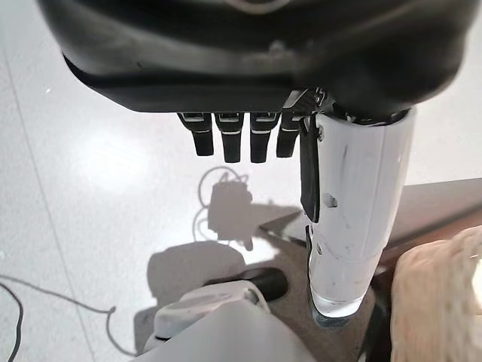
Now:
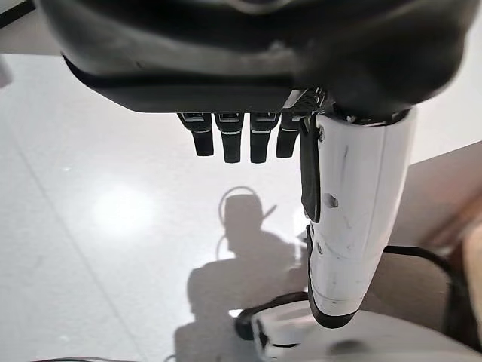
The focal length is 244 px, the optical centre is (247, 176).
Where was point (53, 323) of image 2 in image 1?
out of view
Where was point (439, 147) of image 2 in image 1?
[424, 180]
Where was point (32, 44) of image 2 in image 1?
out of view
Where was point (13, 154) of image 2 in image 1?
out of view
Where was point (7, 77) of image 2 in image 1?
out of view
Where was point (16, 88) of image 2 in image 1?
out of view
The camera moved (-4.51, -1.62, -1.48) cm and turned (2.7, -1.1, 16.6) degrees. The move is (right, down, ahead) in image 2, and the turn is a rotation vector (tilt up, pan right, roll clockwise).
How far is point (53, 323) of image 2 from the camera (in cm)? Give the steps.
In image 1: out of view, so can't triangulate
Depth ≈ 50.0 cm
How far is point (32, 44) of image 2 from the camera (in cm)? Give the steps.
In image 1: out of view, so can't triangulate
Depth ≈ 71.6 cm
